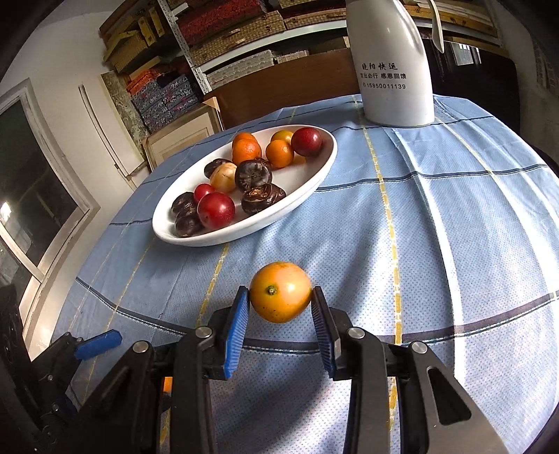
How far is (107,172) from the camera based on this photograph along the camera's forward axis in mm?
1004

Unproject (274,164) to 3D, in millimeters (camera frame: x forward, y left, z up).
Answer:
(269, 9, 96)

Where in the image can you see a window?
(31,196)

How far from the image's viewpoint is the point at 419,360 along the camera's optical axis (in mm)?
56

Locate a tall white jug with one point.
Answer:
(391,66)

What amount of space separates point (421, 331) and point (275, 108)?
119.0cm

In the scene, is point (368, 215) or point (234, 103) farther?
point (234, 103)

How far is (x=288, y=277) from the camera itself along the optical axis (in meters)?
0.11

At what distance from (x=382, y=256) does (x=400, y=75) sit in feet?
0.94

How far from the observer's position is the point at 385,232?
0.16m

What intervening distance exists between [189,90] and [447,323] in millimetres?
1526

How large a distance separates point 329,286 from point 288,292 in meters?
0.05

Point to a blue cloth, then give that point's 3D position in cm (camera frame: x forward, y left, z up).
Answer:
[437,217], at (15.2, -13.7, 1.8)

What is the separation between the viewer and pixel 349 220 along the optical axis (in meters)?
0.19

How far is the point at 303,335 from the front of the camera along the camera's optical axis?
0.431 ft

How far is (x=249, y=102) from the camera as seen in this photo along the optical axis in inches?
39.68

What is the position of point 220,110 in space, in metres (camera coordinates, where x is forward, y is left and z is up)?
(1.055, 0.352, 0.734)

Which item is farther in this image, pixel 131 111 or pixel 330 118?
pixel 131 111

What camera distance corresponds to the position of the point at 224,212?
0.20 m

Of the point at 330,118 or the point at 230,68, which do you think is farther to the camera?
the point at 230,68
